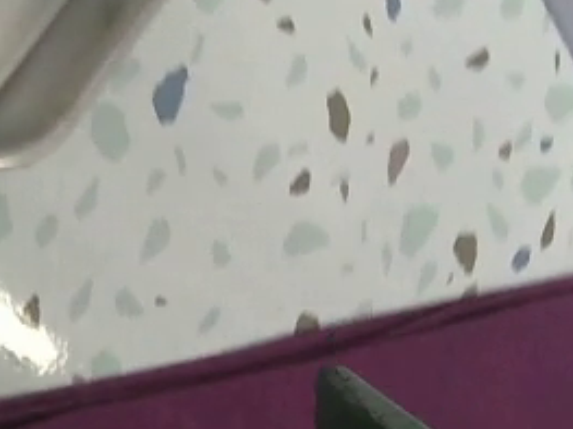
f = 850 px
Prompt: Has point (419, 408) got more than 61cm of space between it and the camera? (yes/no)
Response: No

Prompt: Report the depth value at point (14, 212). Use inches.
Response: 10.5in

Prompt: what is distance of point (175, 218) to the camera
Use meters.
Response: 0.311m

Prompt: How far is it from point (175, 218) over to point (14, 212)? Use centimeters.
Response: 6.4cm

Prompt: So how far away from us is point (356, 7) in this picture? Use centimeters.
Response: 35.9cm

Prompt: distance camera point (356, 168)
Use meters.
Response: 0.372m

